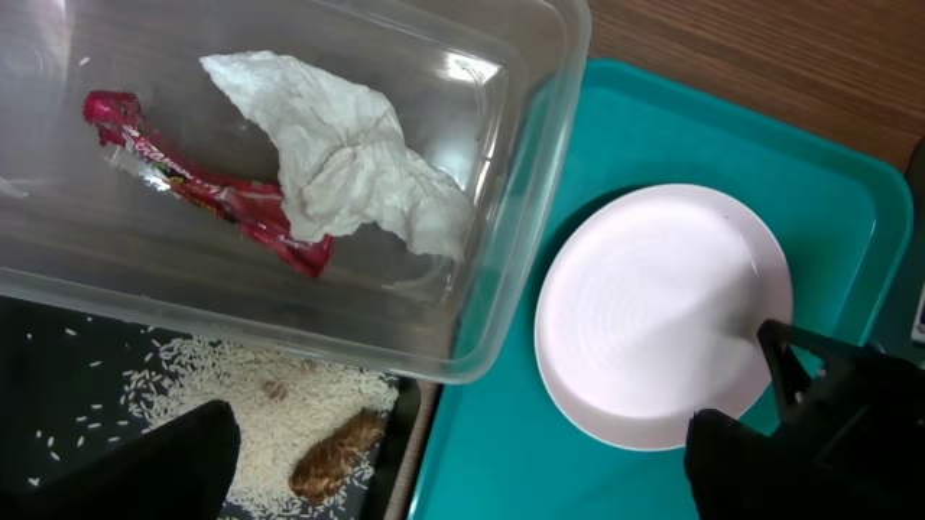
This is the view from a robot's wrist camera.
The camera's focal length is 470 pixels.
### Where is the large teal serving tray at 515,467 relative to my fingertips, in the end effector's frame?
right 3.8 cm; down 21.6 cm; forward 17.2 cm

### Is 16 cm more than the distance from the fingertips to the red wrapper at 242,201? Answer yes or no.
no

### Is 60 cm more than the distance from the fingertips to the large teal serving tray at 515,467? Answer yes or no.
yes

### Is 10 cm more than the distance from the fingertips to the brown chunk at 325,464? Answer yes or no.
no

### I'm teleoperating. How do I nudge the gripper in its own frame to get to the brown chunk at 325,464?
left 8.9 cm; down 17.9 cm; forward 14.3 cm

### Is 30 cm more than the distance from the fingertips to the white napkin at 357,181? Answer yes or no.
yes

